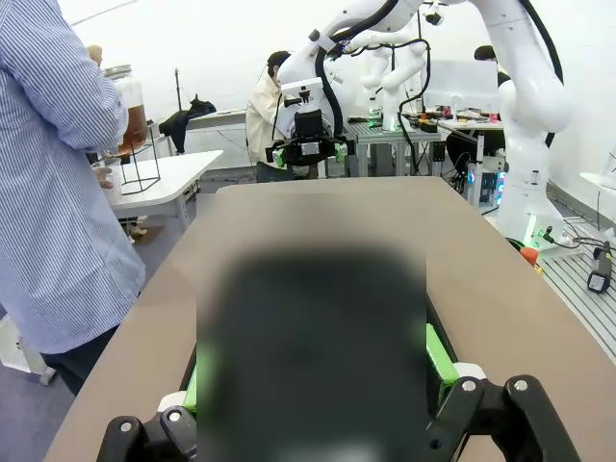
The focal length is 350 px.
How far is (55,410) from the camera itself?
1116 mm

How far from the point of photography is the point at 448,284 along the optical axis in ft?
1.496

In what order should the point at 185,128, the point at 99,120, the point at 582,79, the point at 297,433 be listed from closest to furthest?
1. the point at 297,433
2. the point at 99,120
3. the point at 582,79
4. the point at 185,128

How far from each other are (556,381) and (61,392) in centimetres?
180.4

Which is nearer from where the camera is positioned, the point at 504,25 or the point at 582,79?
the point at 504,25

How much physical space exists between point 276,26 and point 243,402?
441.9 cm

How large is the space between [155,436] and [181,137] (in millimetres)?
3540

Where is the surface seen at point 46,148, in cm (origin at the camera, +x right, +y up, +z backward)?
(-38.4, 14.4, -37.3)

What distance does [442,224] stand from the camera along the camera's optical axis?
623mm

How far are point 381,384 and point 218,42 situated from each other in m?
4.511

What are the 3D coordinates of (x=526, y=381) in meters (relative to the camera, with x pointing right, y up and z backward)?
(0.068, -0.043, -0.092)

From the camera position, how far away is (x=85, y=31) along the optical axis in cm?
328.0

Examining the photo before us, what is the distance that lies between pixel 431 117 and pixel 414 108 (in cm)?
25.6

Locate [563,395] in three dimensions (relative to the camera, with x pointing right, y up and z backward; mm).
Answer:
(254, -149, -270)

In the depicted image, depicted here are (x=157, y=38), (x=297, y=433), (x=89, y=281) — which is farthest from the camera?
(x=157, y=38)

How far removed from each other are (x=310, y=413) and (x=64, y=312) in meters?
0.505

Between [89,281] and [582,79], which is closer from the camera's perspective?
[89,281]

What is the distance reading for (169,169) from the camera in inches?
43.32

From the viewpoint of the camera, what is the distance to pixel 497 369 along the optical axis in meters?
0.316

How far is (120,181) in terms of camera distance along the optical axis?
1.030m

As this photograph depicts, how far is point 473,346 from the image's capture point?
34.9 centimetres

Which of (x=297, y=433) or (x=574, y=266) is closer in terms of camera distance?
(x=297, y=433)

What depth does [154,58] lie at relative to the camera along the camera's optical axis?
3.616m
